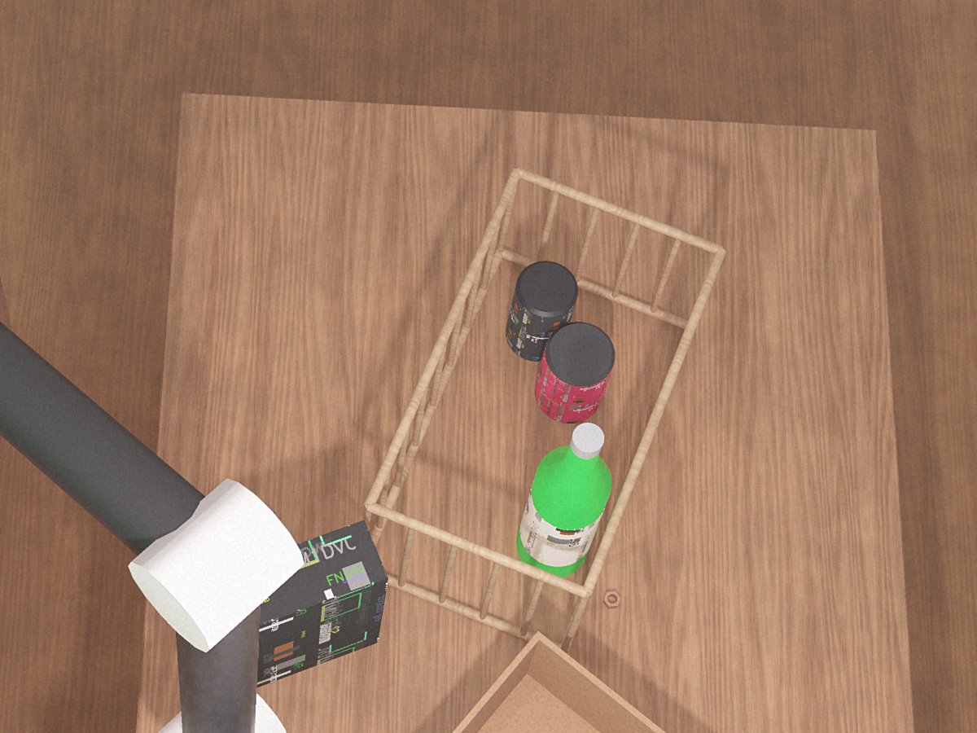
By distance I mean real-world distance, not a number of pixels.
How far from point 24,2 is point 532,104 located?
76.4 centimetres

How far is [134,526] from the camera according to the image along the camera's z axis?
5.708 ft

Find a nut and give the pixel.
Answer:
(610, 604)

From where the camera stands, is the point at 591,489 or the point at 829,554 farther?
the point at 829,554

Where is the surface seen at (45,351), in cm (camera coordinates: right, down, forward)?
(-61.3, -2.1, 331.1)

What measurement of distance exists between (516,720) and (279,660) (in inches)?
10.00

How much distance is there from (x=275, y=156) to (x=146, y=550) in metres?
1.029

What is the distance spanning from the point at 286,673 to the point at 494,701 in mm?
218

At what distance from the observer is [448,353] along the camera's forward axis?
8.551 ft

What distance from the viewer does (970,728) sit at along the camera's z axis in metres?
3.211

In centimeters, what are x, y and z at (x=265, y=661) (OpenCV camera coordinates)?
(-22.0, 29.1, 236.5)

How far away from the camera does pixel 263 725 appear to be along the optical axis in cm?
218.3

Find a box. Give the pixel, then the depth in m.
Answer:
(323, 605), 2.274 m

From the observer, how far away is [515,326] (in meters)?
2.560

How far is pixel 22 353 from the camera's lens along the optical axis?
1812 mm

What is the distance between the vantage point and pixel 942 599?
10.769 ft

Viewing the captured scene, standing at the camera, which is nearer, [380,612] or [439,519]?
[380,612]

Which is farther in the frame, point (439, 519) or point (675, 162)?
point (675, 162)

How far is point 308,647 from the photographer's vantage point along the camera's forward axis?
2378 mm
